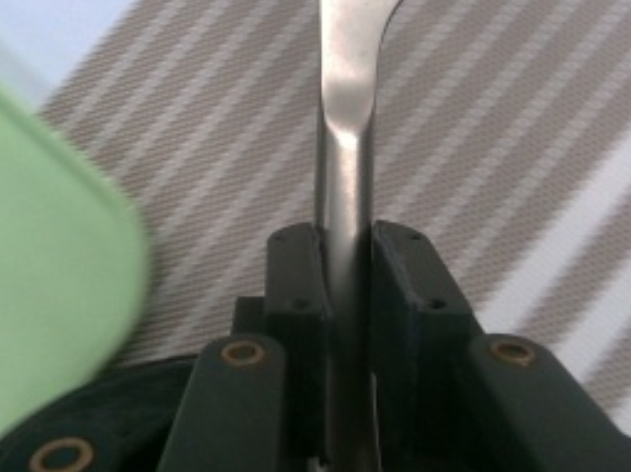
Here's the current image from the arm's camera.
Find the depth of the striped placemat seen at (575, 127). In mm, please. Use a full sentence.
The range from the camera to the striped placemat seen at (575, 127) is 165 millimetres.
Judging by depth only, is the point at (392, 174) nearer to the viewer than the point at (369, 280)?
no
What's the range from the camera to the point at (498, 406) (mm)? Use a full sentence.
The picture puts the point at (498, 406) at a depth of 62 millimetres.
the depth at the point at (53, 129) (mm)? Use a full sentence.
The camera depth at the point at (53, 129) is 176 millimetres.
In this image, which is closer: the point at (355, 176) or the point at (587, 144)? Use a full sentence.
Weighing the point at (355, 176) against the point at (587, 144) for camera distance, the nearer is the point at (355, 176).
